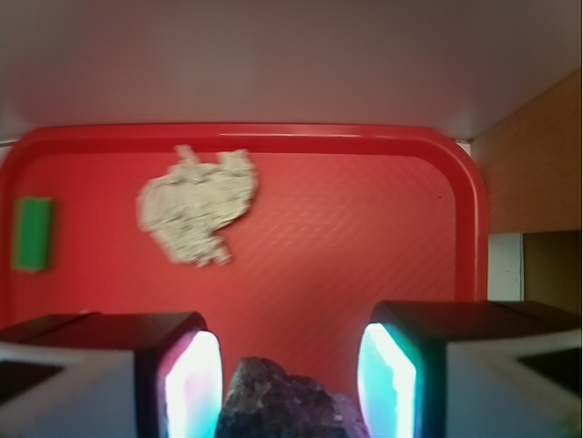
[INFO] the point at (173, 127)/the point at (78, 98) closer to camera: the point at (78, 98)
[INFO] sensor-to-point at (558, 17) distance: 111 millimetres
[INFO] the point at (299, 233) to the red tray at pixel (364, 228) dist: 52 millimetres
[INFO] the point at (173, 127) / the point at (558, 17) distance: 248 millimetres
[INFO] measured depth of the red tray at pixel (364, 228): 238 millimetres
